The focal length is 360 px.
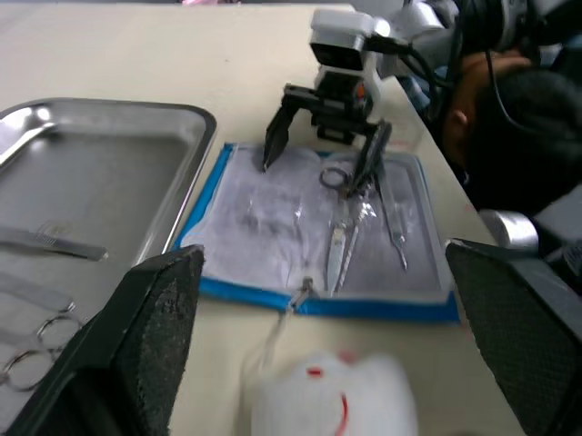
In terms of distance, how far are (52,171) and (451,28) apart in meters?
0.394

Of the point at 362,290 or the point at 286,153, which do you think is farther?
the point at 286,153

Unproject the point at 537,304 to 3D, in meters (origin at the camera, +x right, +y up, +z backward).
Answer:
(0.044, -0.016, -0.064)

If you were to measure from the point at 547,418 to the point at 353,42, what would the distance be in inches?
9.80

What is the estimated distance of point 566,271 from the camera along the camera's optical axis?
307mm

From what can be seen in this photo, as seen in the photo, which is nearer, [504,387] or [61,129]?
[504,387]

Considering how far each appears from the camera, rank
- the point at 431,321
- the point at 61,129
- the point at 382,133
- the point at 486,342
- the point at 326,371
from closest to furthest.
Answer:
the point at 486,342, the point at 326,371, the point at 431,321, the point at 382,133, the point at 61,129

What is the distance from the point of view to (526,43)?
0.345m

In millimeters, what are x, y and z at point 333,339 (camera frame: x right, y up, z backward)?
(23, -69, -200)

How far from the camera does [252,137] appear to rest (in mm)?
352

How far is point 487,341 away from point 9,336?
237 millimetres

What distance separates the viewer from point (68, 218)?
0.878ft

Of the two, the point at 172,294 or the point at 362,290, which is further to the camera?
the point at 362,290

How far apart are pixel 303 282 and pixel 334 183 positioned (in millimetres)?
102

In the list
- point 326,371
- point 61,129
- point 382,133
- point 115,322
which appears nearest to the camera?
point 115,322

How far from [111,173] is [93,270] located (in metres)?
0.110

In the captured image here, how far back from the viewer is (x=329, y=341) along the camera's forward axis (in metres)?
0.199

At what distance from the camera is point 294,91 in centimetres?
31.6

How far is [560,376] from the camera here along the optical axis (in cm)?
6.0

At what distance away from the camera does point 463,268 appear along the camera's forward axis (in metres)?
0.089

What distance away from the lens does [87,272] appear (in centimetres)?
22.7

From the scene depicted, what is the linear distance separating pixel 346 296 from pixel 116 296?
0.165 metres

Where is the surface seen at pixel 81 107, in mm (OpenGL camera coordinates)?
(-210, 109, -353)
